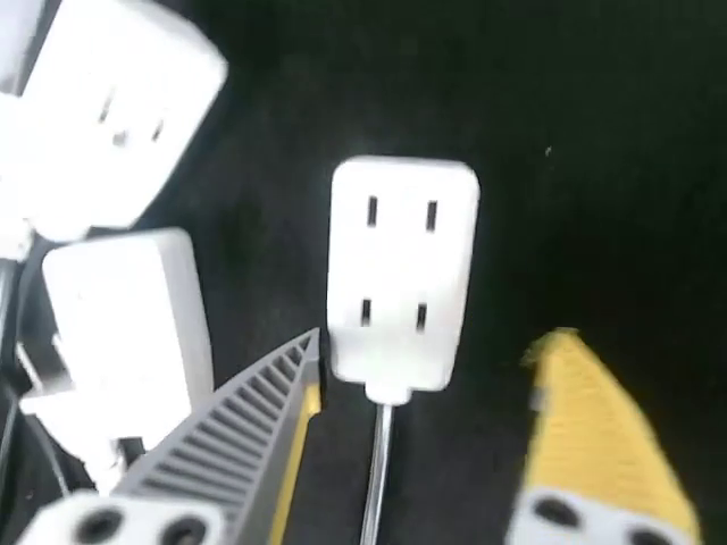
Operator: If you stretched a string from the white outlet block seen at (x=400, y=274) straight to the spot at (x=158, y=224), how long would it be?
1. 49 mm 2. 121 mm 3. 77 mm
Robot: 3.
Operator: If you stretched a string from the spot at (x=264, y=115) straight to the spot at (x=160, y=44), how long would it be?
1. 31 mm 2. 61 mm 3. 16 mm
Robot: 1.
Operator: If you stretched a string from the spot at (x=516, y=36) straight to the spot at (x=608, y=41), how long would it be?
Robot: 21 mm.
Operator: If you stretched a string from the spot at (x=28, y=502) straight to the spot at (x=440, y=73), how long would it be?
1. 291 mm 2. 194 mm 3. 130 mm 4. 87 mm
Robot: 2.
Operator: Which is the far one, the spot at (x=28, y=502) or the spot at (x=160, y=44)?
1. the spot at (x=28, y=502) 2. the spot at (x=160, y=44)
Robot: 1.
